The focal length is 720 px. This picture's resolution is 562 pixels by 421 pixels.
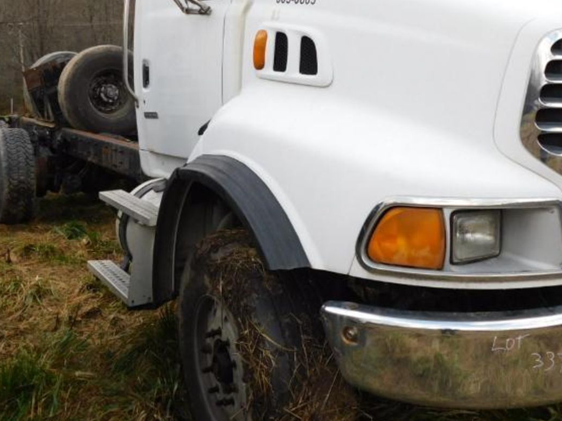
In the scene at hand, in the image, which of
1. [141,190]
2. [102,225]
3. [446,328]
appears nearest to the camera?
[446,328]

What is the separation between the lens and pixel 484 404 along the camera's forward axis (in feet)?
6.63

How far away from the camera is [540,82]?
6.45ft

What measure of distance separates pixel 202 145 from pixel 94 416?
1237 millimetres

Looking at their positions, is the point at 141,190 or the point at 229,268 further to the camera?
the point at 141,190

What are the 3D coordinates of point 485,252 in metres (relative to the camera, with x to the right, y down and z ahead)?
(0.58, 0.12, 2.04)

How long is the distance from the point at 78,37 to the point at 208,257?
27.5 meters

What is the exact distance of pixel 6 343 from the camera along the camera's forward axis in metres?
3.97

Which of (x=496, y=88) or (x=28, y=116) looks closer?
(x=496, y=88)

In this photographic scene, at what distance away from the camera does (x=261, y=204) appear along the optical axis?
7.73 feet

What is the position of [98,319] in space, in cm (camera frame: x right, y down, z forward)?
(-106, 63, 433)

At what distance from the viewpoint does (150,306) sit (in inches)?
129

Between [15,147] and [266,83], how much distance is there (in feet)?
15.2

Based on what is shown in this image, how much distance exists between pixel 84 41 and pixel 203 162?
27.2 meters

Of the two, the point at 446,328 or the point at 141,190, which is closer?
the point at 446,328

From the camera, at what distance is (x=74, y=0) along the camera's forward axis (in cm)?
2799

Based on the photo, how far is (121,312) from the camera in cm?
442

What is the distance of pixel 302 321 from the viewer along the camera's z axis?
7.51 ft

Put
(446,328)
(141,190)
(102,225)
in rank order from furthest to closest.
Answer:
(102,225) > (141,190) > (446,328)

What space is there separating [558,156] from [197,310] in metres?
1.42

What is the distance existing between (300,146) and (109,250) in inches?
148

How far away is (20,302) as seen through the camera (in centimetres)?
451

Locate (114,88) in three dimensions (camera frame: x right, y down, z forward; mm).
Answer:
(-1439, -1059, 6222)
